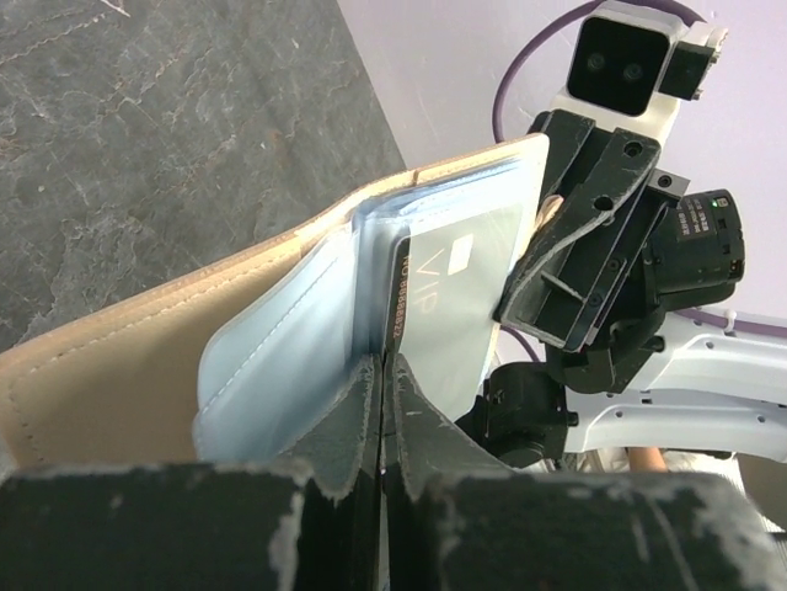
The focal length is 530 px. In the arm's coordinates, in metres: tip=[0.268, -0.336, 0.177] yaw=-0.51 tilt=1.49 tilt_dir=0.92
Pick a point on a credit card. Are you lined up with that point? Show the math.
Credit card: pixel (460, 286)
Spot straight below the gripper: (43, 445)
Error right in the image ≈ 0.009 m
Error up in the image ≈ 0.023 m
Image right, in the arm's axes = (cos(yaw), sin(yaw)) = (cos(-0.51), sin(-0.51)) = (0.873, -0.488)
Image up, in the arm's axes = (-sin(yaw), cos(yaw)) = (0.488, 0.873)
Move = error right · image right + error up · image up = 0.009 · (0.873, -0.488) + 0.023 · (0.488, 0.873) = (0.019, 0.016) m
Goal = tip + move = (0.268, -0.336) + (0.019, 0.016) = (0.287, -0.320) m
Distance to move = √(0.019² + 0.016²) = 0.025 m
Lined up (within 0.02 m)? 0.025 ≥ 0.02, so no
